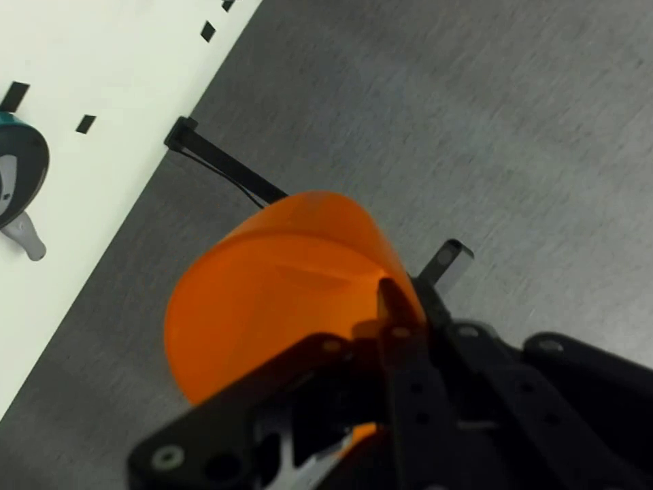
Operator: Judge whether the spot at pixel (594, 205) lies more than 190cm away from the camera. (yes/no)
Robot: no
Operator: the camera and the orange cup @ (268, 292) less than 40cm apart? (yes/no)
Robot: yes
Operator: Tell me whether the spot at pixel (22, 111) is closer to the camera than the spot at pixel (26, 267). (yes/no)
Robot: yes
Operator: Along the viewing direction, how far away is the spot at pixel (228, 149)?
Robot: approx. 121.8cm
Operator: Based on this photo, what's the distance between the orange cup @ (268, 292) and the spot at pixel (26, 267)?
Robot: approx. 49.8cm
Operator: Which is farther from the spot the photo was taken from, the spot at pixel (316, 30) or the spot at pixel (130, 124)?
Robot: the spot at pixel (316, 30)
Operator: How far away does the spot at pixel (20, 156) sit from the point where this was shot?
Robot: approx. 41.6cm
